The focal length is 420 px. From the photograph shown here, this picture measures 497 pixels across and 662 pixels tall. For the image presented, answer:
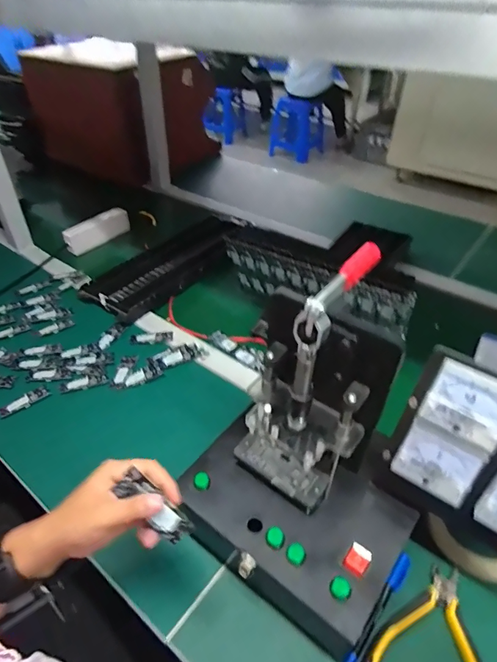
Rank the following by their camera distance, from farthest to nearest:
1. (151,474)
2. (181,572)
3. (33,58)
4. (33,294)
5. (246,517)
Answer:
(33,58), (33,294), (181,572), (246,517), (151,474)

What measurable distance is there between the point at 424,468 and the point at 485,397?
8.8cm

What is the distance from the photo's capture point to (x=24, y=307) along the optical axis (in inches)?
31.18

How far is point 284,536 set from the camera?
39.8cm

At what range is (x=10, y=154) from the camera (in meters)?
1.175

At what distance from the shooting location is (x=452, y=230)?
1204 millimetres

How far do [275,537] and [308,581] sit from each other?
0.148ft

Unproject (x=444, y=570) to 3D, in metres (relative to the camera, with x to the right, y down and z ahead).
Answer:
(0.205, 0.253, 0.448)

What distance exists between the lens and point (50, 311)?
786mm

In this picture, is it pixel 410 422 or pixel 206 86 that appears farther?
pixel 206 86

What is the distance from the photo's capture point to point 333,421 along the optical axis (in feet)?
1.309

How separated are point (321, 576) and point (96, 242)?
0.903m

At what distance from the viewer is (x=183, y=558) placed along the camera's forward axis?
0.471m

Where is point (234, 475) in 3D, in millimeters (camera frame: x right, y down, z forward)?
(-16, 158, 455)

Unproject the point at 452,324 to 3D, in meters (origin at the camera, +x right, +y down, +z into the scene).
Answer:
(0.379, -0.011, 0.812)

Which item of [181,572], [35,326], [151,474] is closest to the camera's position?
[151,474]

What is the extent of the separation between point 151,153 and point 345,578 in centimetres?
119.3

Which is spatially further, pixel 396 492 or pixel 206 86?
pixel 206 86

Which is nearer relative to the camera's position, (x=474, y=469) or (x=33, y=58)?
(x=474, y=469)

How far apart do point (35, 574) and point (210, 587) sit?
17.4cm

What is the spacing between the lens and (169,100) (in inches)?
54.80

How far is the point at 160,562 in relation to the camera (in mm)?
464

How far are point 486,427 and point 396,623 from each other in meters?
0.213
